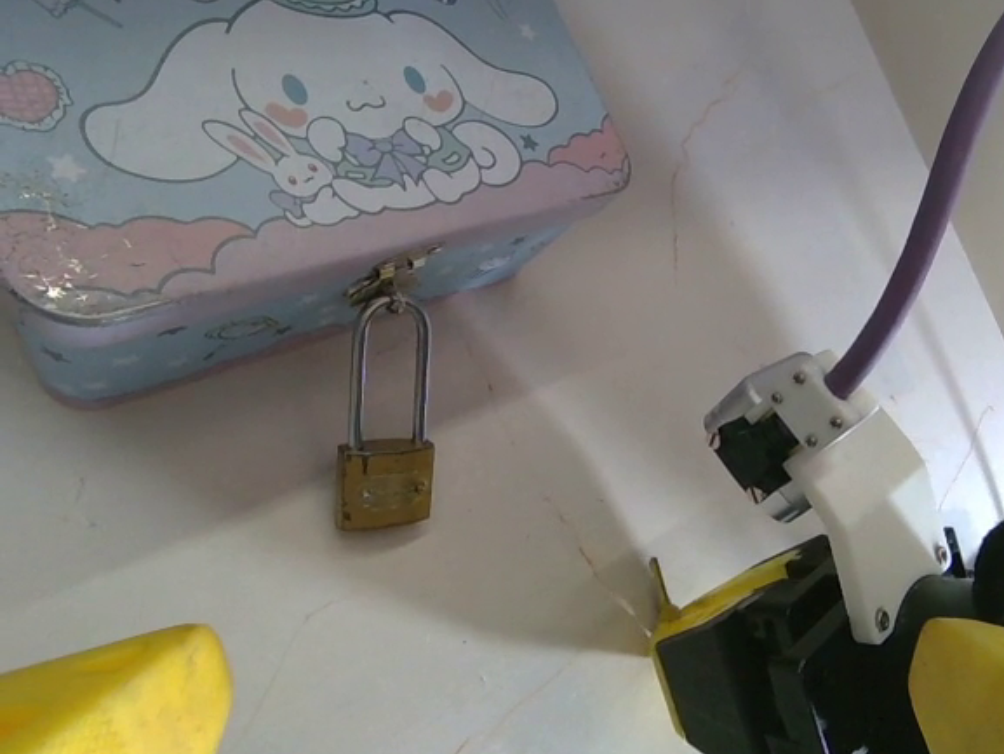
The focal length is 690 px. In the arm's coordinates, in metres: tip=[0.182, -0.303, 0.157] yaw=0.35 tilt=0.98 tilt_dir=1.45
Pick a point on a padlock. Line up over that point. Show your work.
Padlock: pixel (385, 457)
Spot straight below the gripper: (311, 660)
Gap right in the image: about 0.010 m
Gap up in the image: about 0.058 m
Image right, in the arm's axes = (cos(yaw), sin(yaw)) = (cos(0.35), sin(0.35)) = (0.939, 0.343)
Image up, in the arm's axes = (-sin(yaw), cos(yaw)) = (-0.343, 0.939)
Move = gap right * image right + gap up * image up = 0.010 * (0.939, 0.343) + 0.058 * (-0.343, 0.939) = (-0.011, 0.058) m
New position = tip + move = (0.182, -0.303) + (-0.011, 0.058) = (0.171, -0.245) m
Length of the move = sqrt((-0.011)^2 + 0.058^2) = 0.059 m
Lined up to begin with (within 0.02 m)? 0.059 >= 0.02, so no
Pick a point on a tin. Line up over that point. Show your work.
Tin: pixel (315, 143)
Spot straight below the gripper: (311, 660)
Gap right in the image: about -0.032 m
Gap up in the image: about 0.118 m
Image right, in the arm's axes = (cos(yaw), sin(yaw)) = (cos(0.35), sin(0.35)) = (0.939, 0.343)
Image up, in the arm's axes = (-sin(yaw), cos(yaw)) = (-0.343, 0.939)
Move = gap right * image right + gap up * image up = -0.032 * (0.939, 0.343) + 0.118 * (-0.343, 0.939) = (-0.071, 0.100) m
New position = tip + move = (0.182, -0.303) + (-0.071, 0.100) = (0.111, -0.203) m
Length of the move = sqrt((-0.071)^2 + 0.100^2) = 0.123 m
Lined up to begin with (within 0.02 m)? 0.123 >= 0.02, so no
